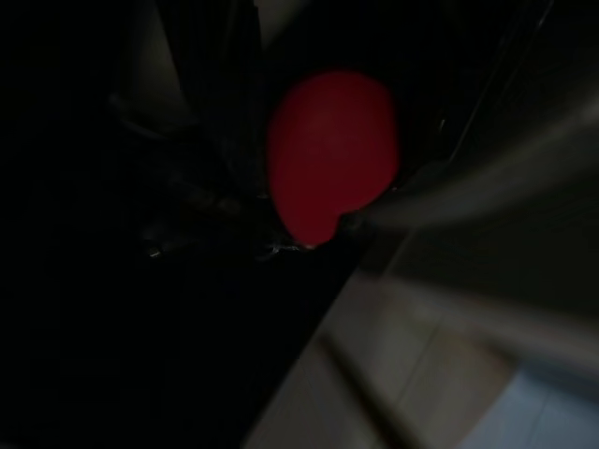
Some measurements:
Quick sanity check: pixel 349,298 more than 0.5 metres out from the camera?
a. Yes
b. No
a.
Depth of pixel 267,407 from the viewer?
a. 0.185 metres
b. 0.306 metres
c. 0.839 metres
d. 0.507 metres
c.
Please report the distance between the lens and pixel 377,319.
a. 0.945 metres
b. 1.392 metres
a.
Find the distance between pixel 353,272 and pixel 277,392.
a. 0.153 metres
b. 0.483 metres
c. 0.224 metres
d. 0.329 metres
d.
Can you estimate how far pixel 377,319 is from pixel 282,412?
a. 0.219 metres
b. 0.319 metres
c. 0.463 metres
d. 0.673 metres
b.
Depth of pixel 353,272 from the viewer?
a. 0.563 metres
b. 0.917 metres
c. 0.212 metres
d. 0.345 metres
b.
